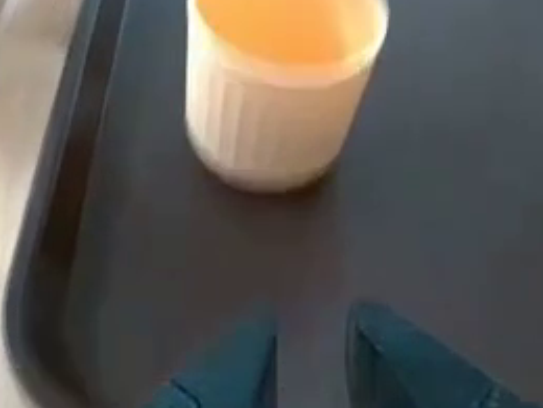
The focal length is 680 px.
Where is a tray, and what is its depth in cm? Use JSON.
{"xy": [525, 212], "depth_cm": 35.8}
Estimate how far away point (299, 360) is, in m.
0.300
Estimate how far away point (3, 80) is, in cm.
37.2
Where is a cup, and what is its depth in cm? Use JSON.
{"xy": [287, 1], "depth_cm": 33.3}
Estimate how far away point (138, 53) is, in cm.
39.1
